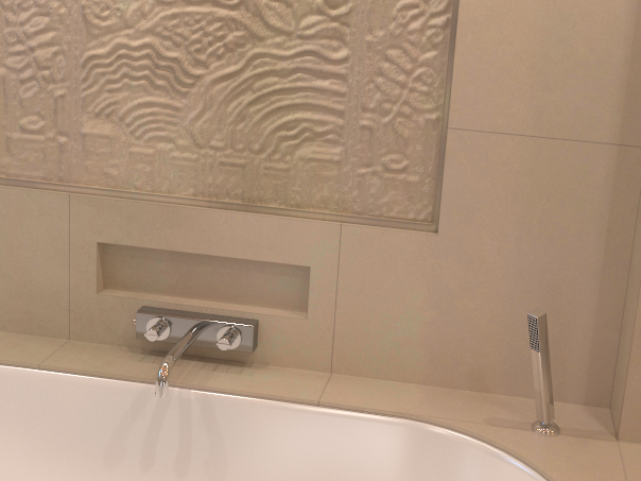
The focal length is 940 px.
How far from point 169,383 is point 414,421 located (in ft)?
1.80

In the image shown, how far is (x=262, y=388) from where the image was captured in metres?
2.12

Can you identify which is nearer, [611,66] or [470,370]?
[611,66]

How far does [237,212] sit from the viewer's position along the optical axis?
215cm

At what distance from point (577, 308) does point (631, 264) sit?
156mm

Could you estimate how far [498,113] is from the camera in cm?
197

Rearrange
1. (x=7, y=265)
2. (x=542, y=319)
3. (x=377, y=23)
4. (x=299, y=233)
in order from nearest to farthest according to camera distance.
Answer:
1. (x=542, y=319)
2. (x=377, y=23)
3. (x=299, y=233)
4. (x=7, y=265)

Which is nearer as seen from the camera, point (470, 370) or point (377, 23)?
point (377, 23)

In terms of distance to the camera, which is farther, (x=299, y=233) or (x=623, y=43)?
(x=299, y=233)

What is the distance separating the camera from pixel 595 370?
2.08 meters

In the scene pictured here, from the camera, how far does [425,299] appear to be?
6.96 feet

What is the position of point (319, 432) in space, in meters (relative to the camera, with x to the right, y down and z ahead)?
(0.00, 0.41, 2.07)

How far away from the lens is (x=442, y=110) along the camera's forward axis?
79.7 inches

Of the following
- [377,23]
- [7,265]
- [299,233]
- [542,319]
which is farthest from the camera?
[7,265]

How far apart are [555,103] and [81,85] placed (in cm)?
107

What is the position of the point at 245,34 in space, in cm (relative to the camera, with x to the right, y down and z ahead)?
(-16, -45, 207)

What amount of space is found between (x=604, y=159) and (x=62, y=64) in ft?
4.03

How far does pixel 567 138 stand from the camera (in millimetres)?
1959

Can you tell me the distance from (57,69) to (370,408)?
1038 mm

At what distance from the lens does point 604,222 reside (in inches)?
78.4

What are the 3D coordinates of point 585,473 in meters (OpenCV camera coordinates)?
(0.52, 0.45, 1.83)

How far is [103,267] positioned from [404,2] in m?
0.95

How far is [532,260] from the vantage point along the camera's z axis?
205cm
